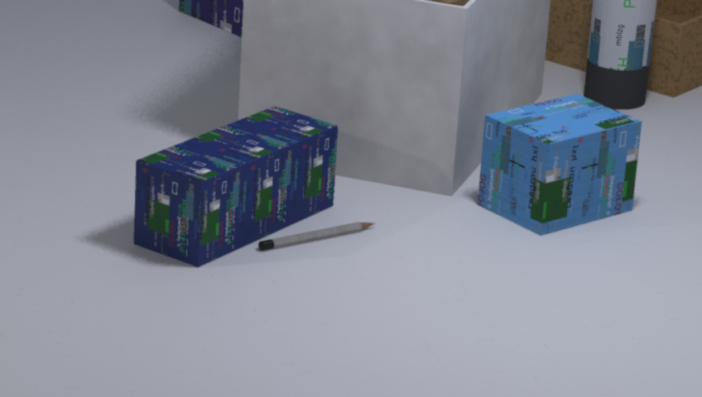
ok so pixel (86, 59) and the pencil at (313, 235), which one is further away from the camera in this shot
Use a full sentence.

When pixel (86, 59) and the pencil at (313, 235) are compared by camera distance, the farther is pixel (86, 59).

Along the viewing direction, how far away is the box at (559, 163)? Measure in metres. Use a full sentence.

The box at (559, 163) lies at roughly 2.04 m from the camera.

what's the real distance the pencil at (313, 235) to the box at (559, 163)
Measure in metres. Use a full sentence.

Between the pencil at (313, 235) and the box at (559, 163), the distance is 0.21 m.

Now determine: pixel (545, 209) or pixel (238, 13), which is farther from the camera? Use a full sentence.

Ranking pixel (545, 209) and pixel (238, 13) by depth, the farther comes out as pixel (238, 13).

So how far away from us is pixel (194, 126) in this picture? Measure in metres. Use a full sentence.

In this image, the depth of pixel (194, 126) is roughly 2.25 m.

